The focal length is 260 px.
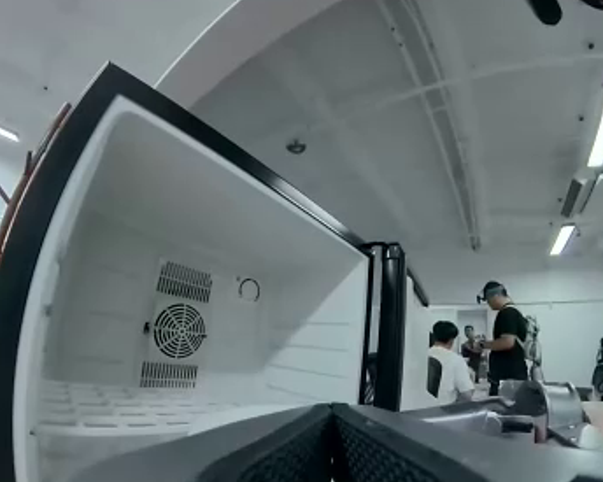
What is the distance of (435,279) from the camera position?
522.8 cm

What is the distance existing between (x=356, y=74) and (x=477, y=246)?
4.375m

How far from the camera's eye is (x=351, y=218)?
4.598 m

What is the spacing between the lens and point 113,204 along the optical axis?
0.916 feet

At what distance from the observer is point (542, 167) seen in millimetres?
2645

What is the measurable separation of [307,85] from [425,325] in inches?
101.32

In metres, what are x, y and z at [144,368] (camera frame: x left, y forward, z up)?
(0.218, 0.308, -0.167)

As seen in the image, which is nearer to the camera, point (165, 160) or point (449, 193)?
point (165, 160)

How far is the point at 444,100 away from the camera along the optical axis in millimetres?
2254

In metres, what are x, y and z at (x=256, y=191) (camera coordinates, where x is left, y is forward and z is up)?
(0.044, 0.261, 0.049)

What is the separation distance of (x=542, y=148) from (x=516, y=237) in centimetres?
255.6

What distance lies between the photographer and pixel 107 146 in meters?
0.188

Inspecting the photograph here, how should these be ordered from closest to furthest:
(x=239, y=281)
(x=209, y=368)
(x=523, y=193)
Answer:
(x=209, y=368) → (x=239, y=281) → (x=523, y=193)

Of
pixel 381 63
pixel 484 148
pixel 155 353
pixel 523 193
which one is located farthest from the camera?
pixel 523 193

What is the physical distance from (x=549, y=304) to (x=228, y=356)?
6442 millimetres

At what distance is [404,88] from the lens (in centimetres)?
231.2

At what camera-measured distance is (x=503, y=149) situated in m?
2.633

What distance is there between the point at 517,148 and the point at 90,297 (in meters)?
3.803

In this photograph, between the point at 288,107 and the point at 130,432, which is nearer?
the point at 130,432

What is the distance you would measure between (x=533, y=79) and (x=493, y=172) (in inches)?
56.84

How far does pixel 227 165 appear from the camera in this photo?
0.232m

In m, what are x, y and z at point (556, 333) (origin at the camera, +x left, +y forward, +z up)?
(-5.190, 3.780, -1.729)
